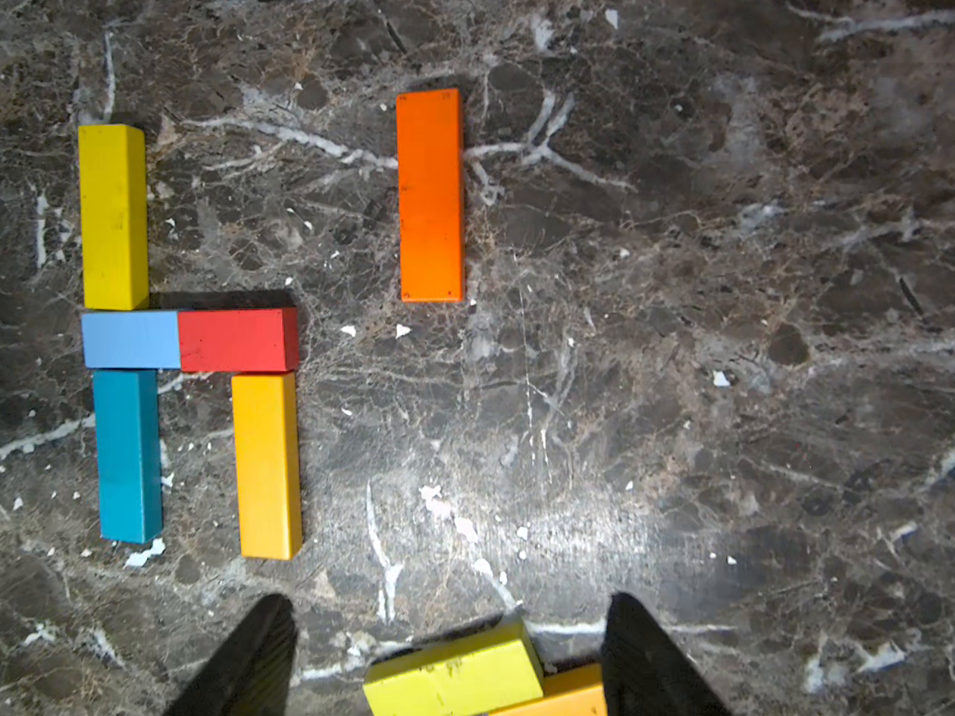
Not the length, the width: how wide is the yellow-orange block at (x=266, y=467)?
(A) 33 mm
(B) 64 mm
A
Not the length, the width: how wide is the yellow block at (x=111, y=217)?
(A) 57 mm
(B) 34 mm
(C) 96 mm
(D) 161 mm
B
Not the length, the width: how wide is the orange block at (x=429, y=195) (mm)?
30 mm
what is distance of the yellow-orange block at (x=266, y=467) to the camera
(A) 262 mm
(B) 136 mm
A
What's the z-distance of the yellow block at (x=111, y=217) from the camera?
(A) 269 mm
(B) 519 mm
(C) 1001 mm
A
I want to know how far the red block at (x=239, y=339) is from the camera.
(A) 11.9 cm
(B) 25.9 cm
B
